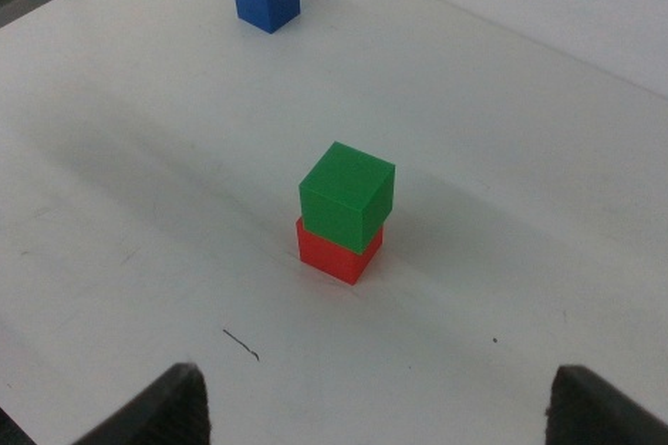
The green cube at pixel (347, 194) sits 32.6 cm from the gripper's fingertips.
